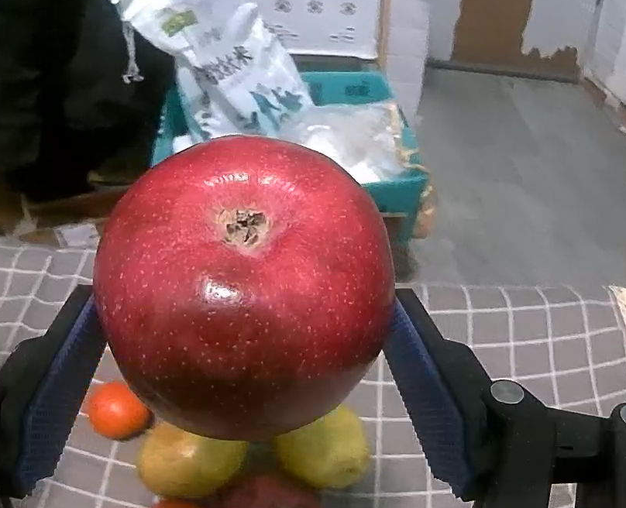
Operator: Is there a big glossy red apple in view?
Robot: Yes.
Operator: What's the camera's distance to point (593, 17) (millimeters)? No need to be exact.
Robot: That's 1442mm.
